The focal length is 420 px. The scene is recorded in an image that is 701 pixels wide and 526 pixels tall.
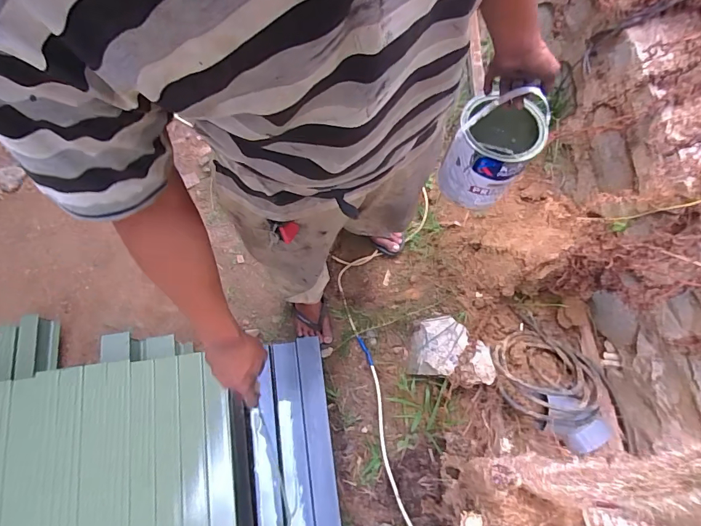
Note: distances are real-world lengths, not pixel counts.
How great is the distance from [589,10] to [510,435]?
1.197 meters

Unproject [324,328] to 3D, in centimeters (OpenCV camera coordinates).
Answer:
(-8.5, 20.1, 129.3)

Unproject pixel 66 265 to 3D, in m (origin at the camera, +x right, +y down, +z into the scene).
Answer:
(-0.986, 0.010, 1.396)

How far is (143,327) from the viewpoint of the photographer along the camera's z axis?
4.380 feet

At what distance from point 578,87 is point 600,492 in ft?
3.946

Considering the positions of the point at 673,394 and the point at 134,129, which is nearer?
the point at 134,129

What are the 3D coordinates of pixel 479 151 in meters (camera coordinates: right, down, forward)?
(0.243, -0.213, 0.826)

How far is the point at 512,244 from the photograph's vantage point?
1239 millimetres

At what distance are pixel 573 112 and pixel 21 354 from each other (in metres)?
1.771

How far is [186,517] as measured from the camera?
914 millimetres

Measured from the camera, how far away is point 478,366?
1174 mm

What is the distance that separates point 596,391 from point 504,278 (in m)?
0.376

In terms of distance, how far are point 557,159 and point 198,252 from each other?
1280mm

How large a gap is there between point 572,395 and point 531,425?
0.446ft

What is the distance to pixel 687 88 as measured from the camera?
1042 mm

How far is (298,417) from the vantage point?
99.5 centimetres

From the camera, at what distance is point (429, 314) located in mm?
1320

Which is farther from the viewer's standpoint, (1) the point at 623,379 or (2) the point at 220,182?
(1) the point at 623,379

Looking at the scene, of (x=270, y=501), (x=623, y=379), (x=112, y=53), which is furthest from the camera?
(x=623, y=379)

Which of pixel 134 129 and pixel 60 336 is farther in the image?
pixel 60 336

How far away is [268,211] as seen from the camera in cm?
59.2

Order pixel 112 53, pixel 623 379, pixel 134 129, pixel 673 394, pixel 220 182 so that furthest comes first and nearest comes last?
1. pixel 623 379
2. pixel 673 394
3. pixel 220 182
4. pixel 134 129
5. pixel 112 53

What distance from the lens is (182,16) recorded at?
20.9 centimetres
